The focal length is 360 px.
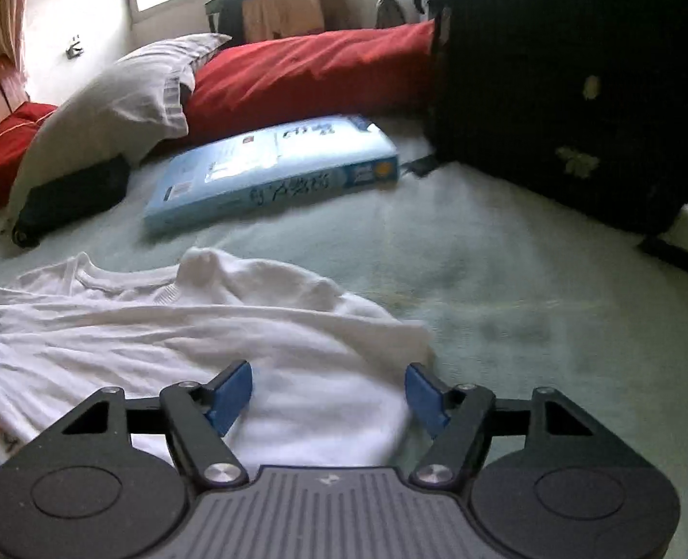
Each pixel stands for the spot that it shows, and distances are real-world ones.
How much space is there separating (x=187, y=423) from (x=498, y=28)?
0.391 meters

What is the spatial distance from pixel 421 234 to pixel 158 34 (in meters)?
2.561

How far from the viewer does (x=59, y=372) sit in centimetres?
17.6

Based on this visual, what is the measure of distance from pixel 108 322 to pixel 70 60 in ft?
7.086

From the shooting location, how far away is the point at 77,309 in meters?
0.231

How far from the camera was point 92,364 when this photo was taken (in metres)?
0.178

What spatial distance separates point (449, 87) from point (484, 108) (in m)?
0.050

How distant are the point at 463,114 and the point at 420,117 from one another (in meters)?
0.159

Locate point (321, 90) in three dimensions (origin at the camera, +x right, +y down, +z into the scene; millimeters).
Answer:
(-32, -285, 489)

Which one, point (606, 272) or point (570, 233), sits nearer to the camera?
point (606, 272)

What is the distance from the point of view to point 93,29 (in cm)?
139.3

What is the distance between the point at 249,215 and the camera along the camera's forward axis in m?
0.316

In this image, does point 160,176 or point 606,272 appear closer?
point 606,272

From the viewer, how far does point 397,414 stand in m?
0.145

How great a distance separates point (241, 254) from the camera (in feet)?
0.859

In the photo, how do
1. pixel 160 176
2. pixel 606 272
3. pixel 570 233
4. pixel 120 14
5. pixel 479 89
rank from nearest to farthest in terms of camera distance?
1. pixel 606 272
2. pixel 570 233
3. pixel 479 89
4. pixel 160 176
5. pixel 120 14

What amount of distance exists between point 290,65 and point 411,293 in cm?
51.9

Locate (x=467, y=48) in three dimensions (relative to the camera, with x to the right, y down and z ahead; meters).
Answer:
(0.131, -0.241, 0.303)

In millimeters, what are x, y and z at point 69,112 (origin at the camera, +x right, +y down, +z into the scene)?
(-475, -296, 442)

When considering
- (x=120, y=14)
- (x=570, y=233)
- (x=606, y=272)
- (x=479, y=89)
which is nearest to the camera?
(x=606, y=272)

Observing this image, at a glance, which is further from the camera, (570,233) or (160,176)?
(160,176)

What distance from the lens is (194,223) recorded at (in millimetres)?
318

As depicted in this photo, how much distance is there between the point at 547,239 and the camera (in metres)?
0.250
